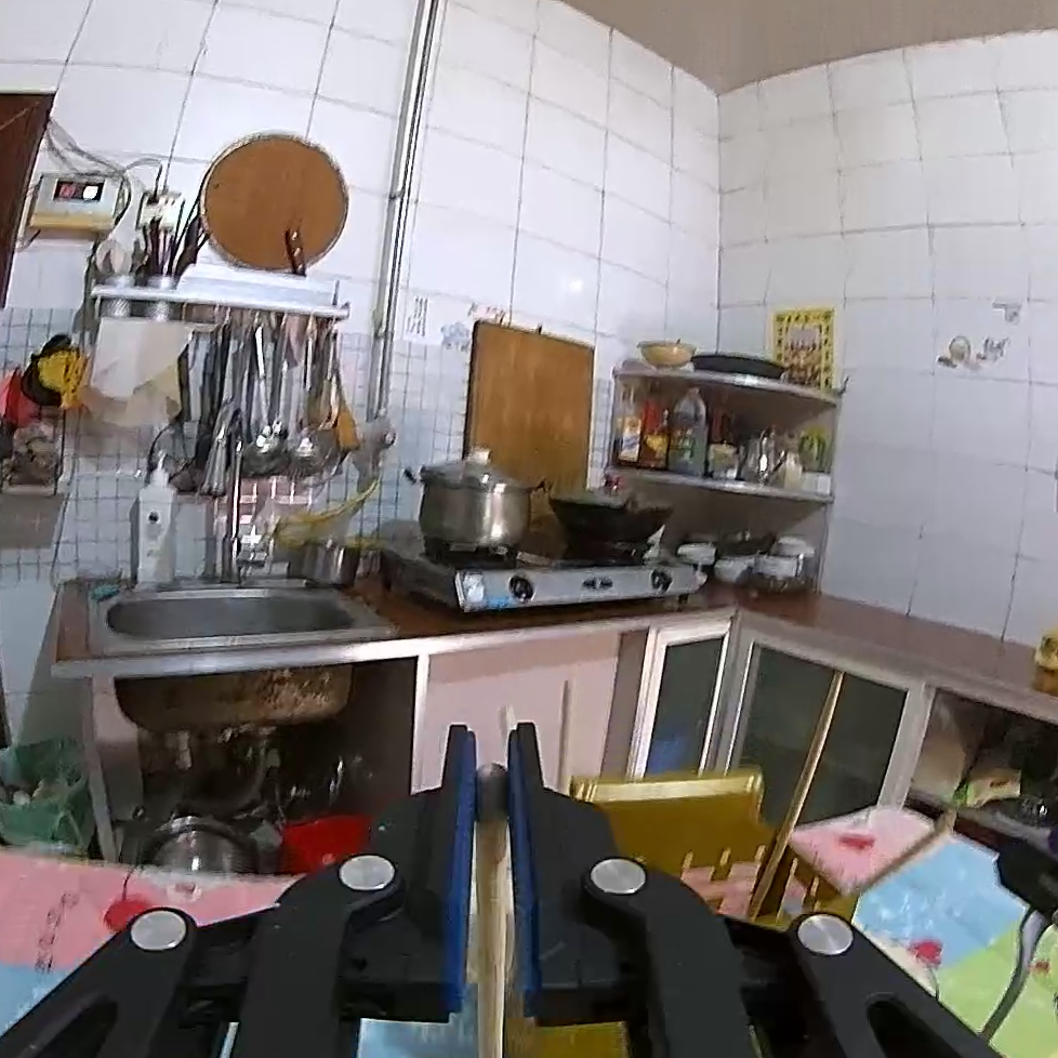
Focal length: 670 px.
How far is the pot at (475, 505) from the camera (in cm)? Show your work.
Real span ~ 26.7 cm
Opposite edges: (419, 518), (539, 486)
Span in pixels = sqrt((539 - 419)**2 + (518 - 486)**2) = 124 px
Depth = focal length * real span / span in pixels = 670 * 26.7 / 124 = 144.3 cm
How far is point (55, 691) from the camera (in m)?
1.284
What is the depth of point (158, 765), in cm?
141.6
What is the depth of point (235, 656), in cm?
94.0
